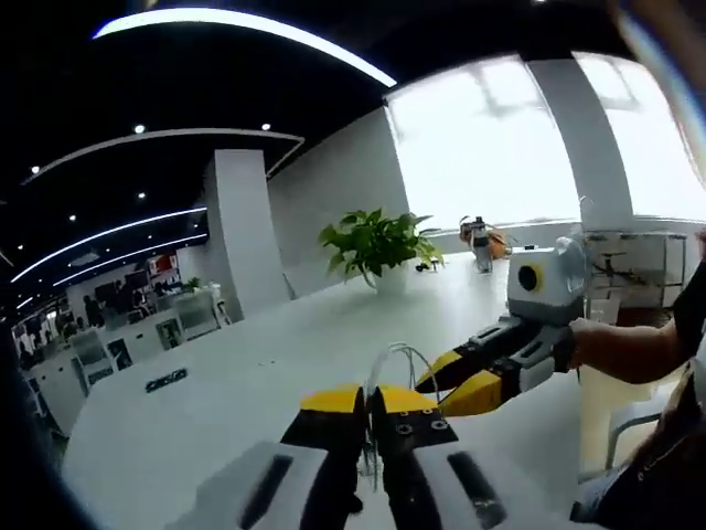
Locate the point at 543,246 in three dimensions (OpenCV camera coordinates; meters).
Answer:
(1.582, -0.289, 1.593)

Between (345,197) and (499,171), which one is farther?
(345,197)

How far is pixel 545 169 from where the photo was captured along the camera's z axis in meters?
1.40

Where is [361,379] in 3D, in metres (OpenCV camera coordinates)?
(-0.004, 0.175, 0.384)

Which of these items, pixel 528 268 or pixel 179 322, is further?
pixel 179 322

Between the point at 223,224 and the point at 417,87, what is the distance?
263.2 centimetres

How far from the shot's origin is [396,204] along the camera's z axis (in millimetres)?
2416

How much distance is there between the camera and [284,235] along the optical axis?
12.042 ft

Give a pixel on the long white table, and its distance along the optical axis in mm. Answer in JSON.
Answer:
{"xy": [221, 387], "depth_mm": 402}

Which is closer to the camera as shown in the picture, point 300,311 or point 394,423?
point 394,423

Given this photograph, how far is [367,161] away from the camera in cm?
246.3

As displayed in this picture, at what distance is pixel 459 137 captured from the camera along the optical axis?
5.914ft

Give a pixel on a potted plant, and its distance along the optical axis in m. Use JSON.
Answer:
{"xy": [376, 241], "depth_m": 0.823}

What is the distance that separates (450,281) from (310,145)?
117.17 inches

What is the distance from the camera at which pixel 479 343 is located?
186 millimetres

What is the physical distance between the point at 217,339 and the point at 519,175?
239.7cm

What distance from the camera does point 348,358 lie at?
1.547 ft

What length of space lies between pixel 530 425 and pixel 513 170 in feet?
7.06

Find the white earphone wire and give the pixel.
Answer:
[403,347]

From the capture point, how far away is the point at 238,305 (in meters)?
2.42
